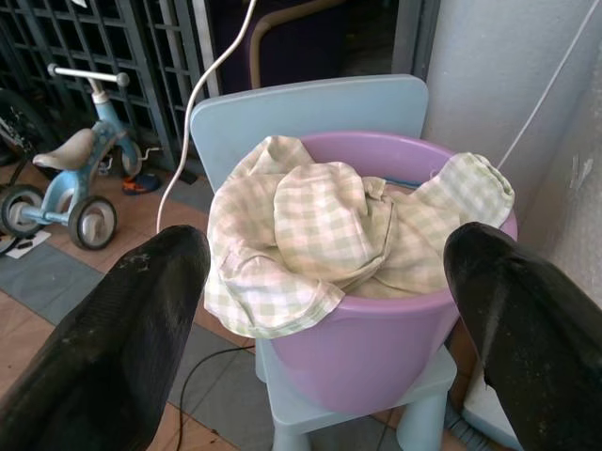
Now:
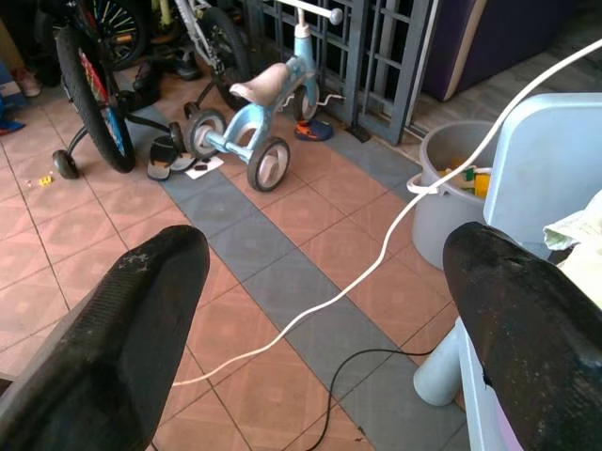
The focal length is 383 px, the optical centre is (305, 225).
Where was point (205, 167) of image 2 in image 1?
[30, 244]
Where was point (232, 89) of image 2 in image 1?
[35, 161]
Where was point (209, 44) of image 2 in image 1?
[8, 125]
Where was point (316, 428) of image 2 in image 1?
[170, 448]
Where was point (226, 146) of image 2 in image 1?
[45, 216]
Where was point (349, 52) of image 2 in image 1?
[151, 107]
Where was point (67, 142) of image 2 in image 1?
out of view
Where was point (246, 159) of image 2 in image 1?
[67, 222]
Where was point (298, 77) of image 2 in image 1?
[109, 138]
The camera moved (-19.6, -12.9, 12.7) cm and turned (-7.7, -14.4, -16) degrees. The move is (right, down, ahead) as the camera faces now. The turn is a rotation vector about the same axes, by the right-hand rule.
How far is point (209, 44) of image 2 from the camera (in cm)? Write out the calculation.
In image 1: (8, 125)
Lens distortion: small
With the camera's turn undone = (8, 125) rotated by (7.7, 14.4, 16) degrees = (168, 26)
Disparity in x = 168 − 209 = -41 px
Pixels from centre = 168 − 305 = -137 px
Depth = (focal length × move right − pixels from centre × move ahead) ÷ disparity = (383 × (-19.6) − (-137) × 12.7) ÷ (-41) = (-7506.8 − (-1739.9)) ÷ (-41) = -5766.9 ÷ (-41) = 140.7 cm
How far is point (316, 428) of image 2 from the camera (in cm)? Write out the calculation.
In image 1: (170, 448)
Lens distortion: small
With the camera's turn undone = (170, 448) rotated by (7.7, 14.4, 16) degrees = (233, 345)
Disparity in x = 233 − 316 = -83 px
Pixels from centre = 233 − 305 = -72 px
Depth = (focal length × move right − pixels from centre × move ahead) ÷ disparity = (383 × (-19.6) − (-72) × 12.7) ÷ (-83) = (-7506.8 − (-914.4)) ÷ (-83) = -6592.4 ÷ (-83) = 79.4 cm
